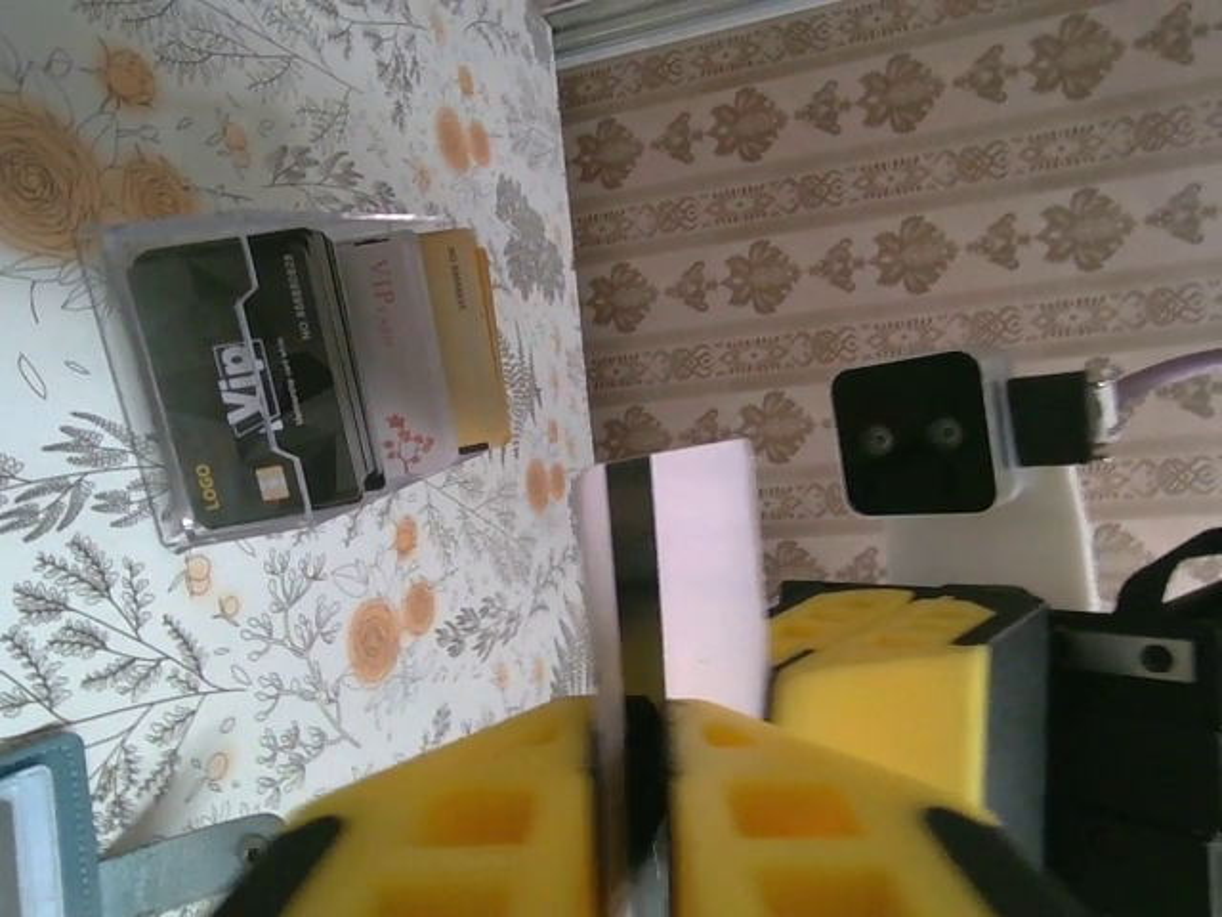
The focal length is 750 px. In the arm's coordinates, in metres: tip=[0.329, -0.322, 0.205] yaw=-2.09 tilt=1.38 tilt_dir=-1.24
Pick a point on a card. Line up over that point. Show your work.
Card: at (688, 575)
Going straight down, the gripper lands: left of the picture
Error right in the picture ≈ 0.000 m
Error up in the picture ≈ 0.020 m
Picture right, in the arm's axes = (cos(yaw), sin(yaw)) = (cos(-2.09), sin(-2.09)) = (-0.496, -0.868)
Picture up, in the arm's axes = (-sin(yaw), cos(yaw)) = (0.868, -0.496)
Move = error right * picture right + error up * picture up = 0.000 * (-0.496, -0.868) + 0.020 * (0.868, -0.496) = (0.017, -0.010) m
Goal = tip + move = (0.329, -0.322) + (0.017, -0.010) = (0.346, -0.332) m
Distance to move = sqrt(0.017^2 + (-0.010)^2) = 0.01972 m
Lined up already (within 0.02 m)? 0.01972 < 0.02, so yes
